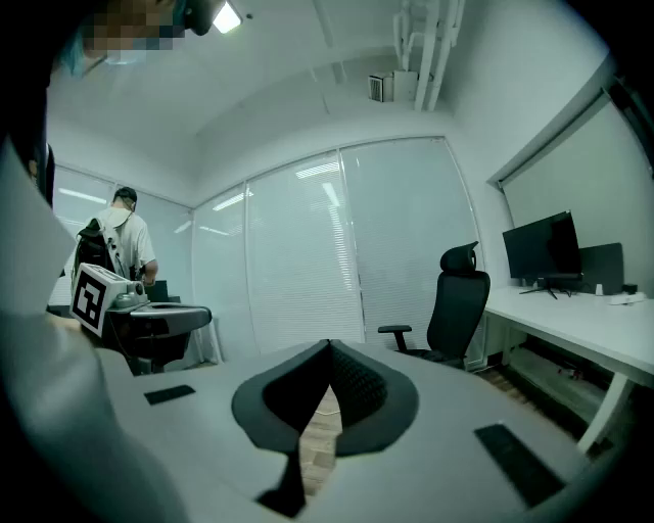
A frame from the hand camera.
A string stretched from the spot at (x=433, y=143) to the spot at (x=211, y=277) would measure 3189 millimeters.
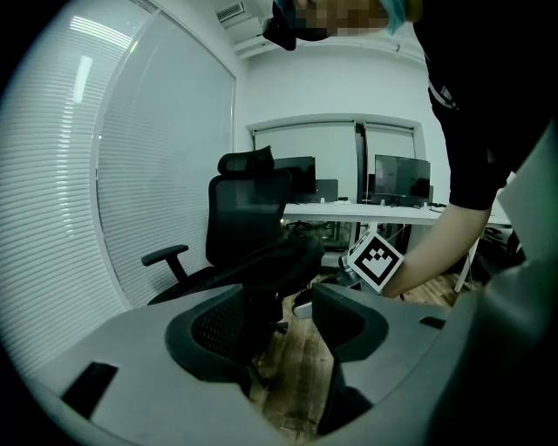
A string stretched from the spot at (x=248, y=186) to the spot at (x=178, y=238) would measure 607 millimeters.
